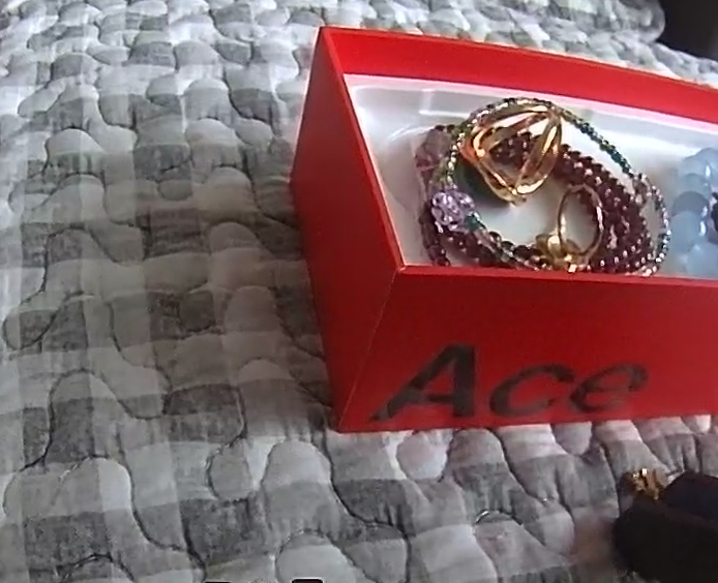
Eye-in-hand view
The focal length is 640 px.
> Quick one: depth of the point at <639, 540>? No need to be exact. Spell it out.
seventeen centimetres
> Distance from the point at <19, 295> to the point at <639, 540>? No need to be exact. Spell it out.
seventeen centimetres
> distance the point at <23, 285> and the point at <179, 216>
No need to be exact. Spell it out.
five centimetres
